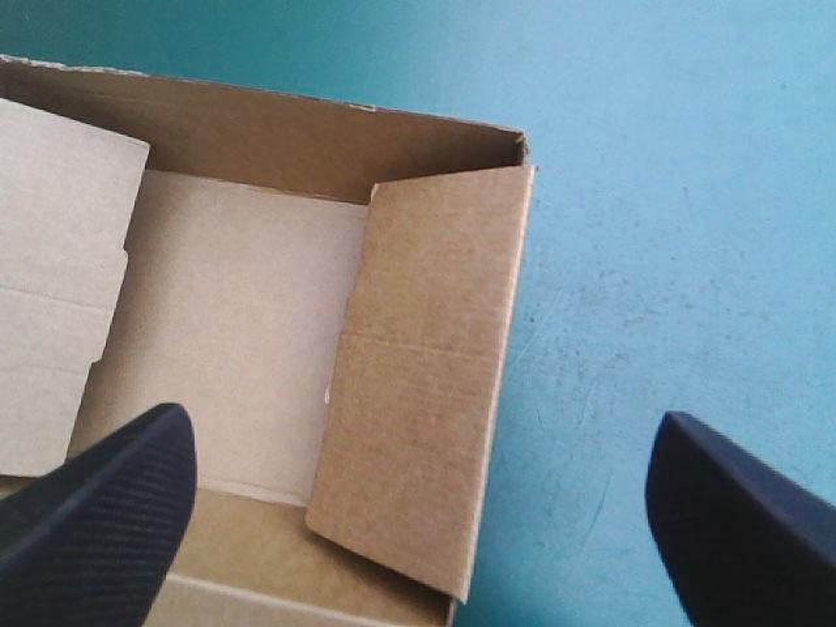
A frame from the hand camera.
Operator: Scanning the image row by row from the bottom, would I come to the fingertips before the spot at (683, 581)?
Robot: no
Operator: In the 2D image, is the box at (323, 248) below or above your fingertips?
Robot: above
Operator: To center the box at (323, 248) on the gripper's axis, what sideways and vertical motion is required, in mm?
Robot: 57 mm to the left, 43 mm down
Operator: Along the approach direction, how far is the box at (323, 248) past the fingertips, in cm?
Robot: 26.1 cm
